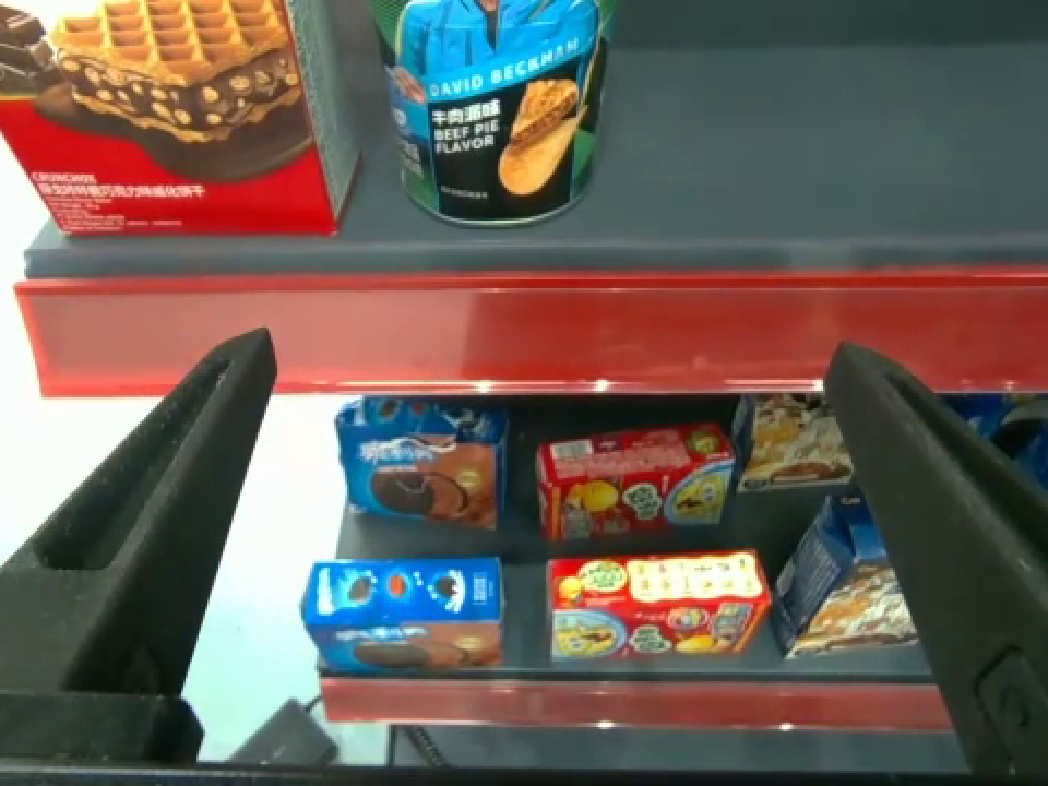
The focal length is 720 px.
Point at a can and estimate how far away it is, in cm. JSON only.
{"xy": [496, 64], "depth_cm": 18.9}
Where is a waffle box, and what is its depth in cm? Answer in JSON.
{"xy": [167, 101], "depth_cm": 19.3}
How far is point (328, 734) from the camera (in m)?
0.939
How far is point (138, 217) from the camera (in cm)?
22.3
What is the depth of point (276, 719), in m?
0.941
